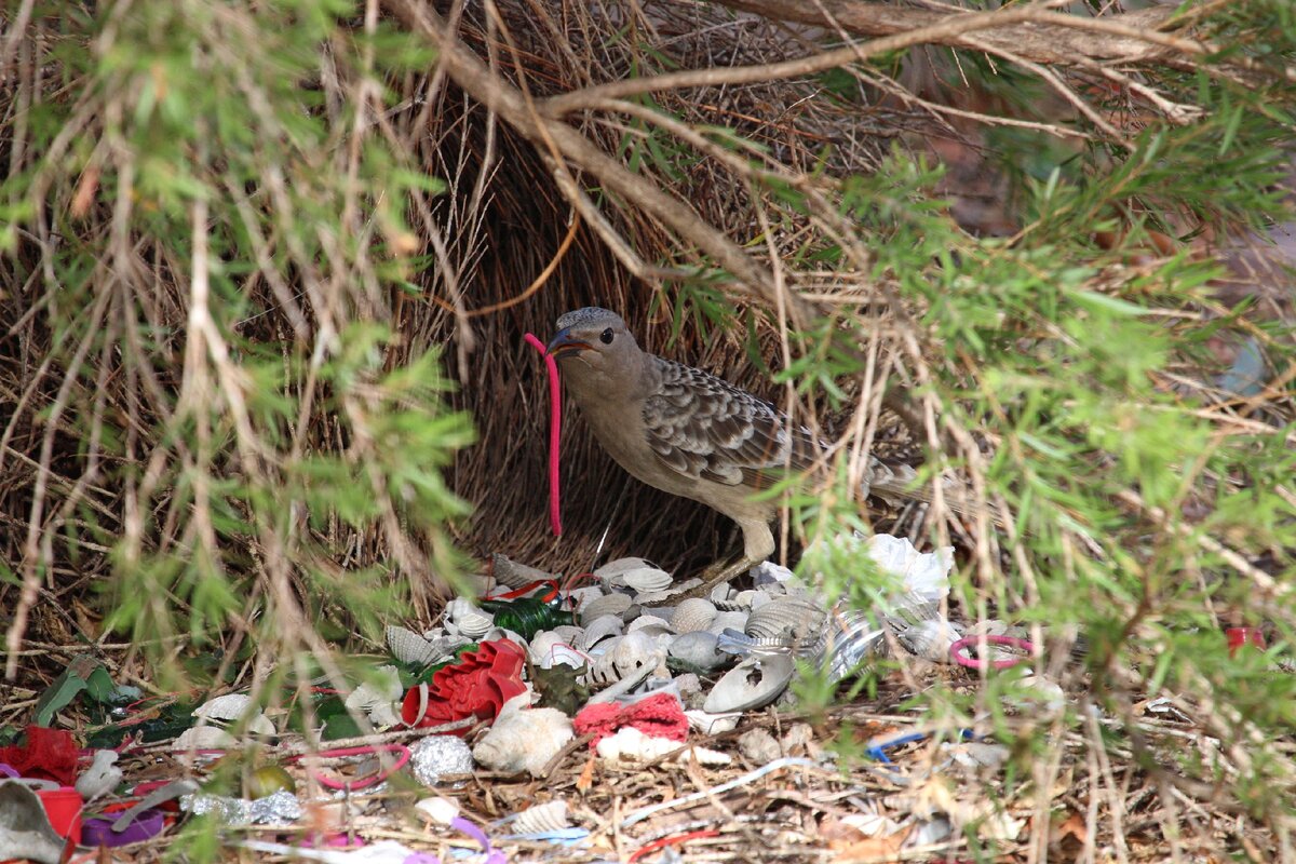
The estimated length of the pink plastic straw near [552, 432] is 0.161 m.
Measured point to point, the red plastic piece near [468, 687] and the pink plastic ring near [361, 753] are 0.090 m apart.
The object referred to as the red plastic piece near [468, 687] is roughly 0.088 m long.
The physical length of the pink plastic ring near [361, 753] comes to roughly 0.060 m.
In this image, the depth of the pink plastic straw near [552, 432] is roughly 1.516 m.
